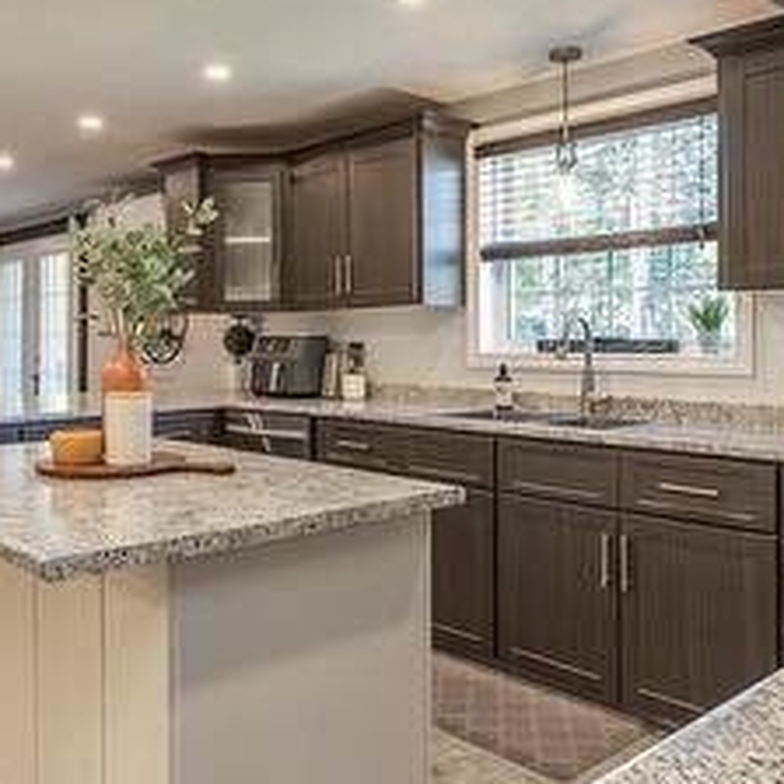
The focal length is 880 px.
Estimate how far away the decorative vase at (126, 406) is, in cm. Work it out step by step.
Opposite edges: (123, 344), (125, 468)
Real span ≈ 30.7 cm
Span in the image = √((125 − 123)² + (468 − 344)²) = 124 px
Distance = focal length × real span / span in the image = 880 × 30.7 / 124 = 217.9 cm
